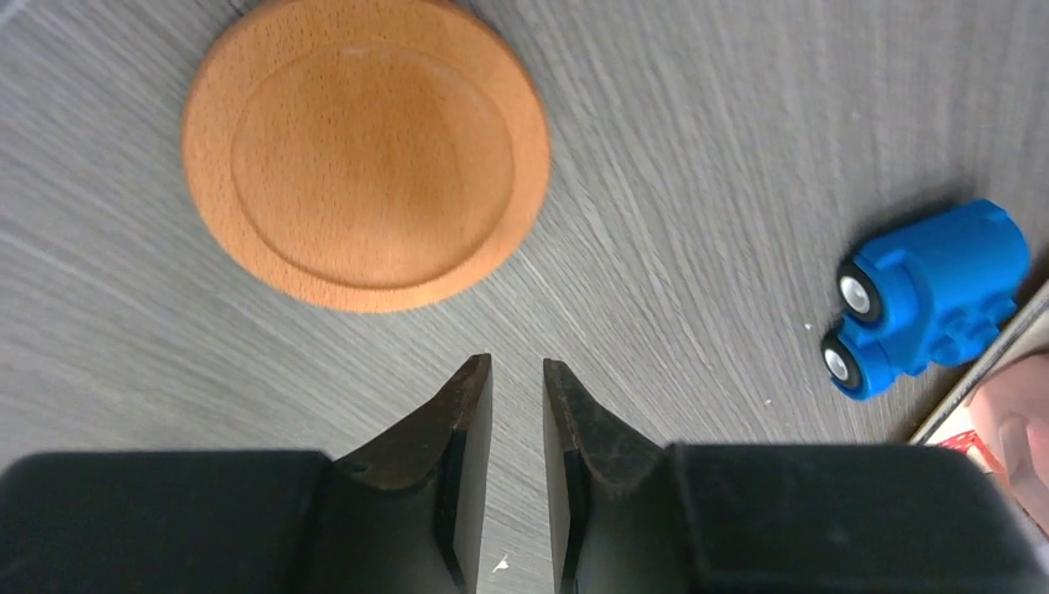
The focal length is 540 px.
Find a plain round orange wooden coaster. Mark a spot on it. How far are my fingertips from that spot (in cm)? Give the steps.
Where the fingertips would meet: pixel (512, 364), depth ~ 14.9 cm
Plain round orange wooden coaster: pixel (365, 139), depth ~ 12.9 cm
Ahead = object depth - fingertip depth = 12.9 - 14.9 = -2.0 cm
Right of the fingertips ~ -3.5 cm
Down from the fingertips ~ -5.7 cm
Total distance = sqrt(ahead**2 + right**2 + down**2) = sqrt((-2.0)**2 + (-3.5)**2 + (-5.7)**2) = 7.0 cm
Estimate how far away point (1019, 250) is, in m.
0.192
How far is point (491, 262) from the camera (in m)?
0.163
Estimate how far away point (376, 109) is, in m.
0.125
